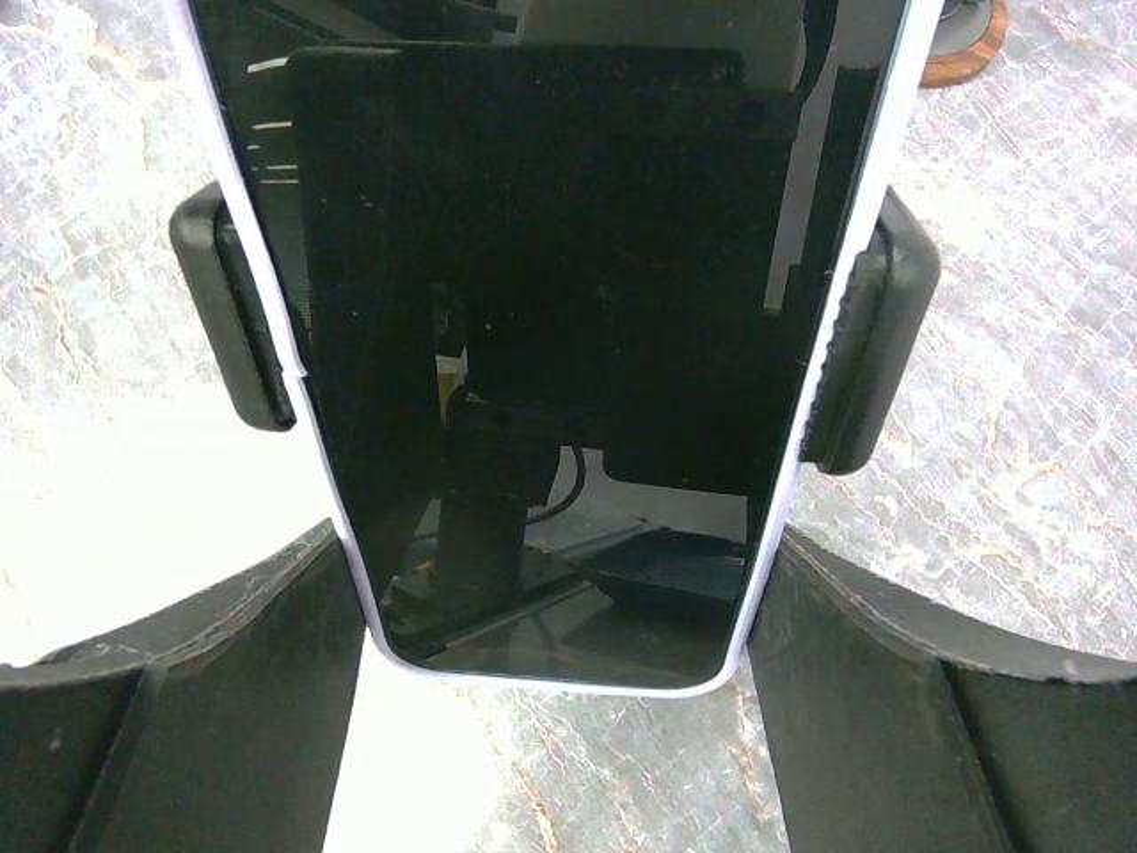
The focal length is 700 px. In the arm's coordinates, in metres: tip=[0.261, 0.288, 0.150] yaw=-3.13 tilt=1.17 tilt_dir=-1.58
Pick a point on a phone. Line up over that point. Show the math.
Phone: at (555, 235)
Spot straight below the gripper: (556, 525)
Error right in the image ≈ -0.004 m
Error up in the image ≈ 0.024 m
Image right, in the arm's axes = (cos(yaw), sin(yaw)) = (cos(-3.13), sin(-3.13)) = (-1.000, -0.012)
Image up, in the arm's axes = (-sin(yaw), cos(yaw)) = (0.012, -1.000)
Move = error right · image right + error up · image up = -0.004 · (-1.000, -0.012) + 0.024 · (0.012, -1.000) = (0.004, -0.024) m
Goal = tip + move = (0.261, 0.288) + (0.004, -0.024) = (0.265, 0.264) m
Length of the move = √(0.004² + (-0.024)²) = 0.024 m
Already lined up (within 0.02 m)? 0.024 ≥ 0.02, so no
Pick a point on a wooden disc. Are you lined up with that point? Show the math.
Wooden disc: at (949, 70)
Spot straight below the gripper: (556, 525)
Error right in the image ≈ 0.203 m
Error up in the image ≈ 0.251 m
Image right, in the arm's axes = (cos(yaw), sin(yaw)) = (cos(-3.13), sin(-3.13)) = (-1.000, -0.012)
Image up, in the arm's axes = (-sin(yaw), cos(yaw)) = (0.012, -1.000)
Move = error right · image right + error up · image up = 0.203 · (-1.000, -0.012) + 0.251 · (0.012, -1.000) = (-0.200, -0.253) m
Goal = tip + move = (0.261, 0.288) + (-0.200, -0.253) = (0.061, 0.035) m
Length of the move = √((-0.200)² + (-0.253)²) = 0.323 m
Lined up (within 0.02 m)? 0.323 ≥ 0.02, so no
